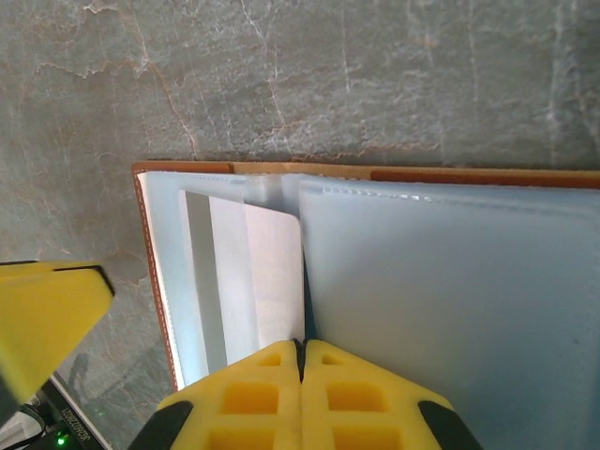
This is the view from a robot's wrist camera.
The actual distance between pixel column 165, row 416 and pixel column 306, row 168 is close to 5.9 centimeters.
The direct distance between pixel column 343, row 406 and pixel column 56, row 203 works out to 20.9 centimeters.
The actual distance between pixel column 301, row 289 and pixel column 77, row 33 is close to 13.5 centimeters.
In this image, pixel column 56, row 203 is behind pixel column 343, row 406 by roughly 13.7 centimeters.
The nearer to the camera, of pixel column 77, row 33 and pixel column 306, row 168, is pixel column 306, row 168.
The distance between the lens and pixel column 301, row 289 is 9.0 centimeters.
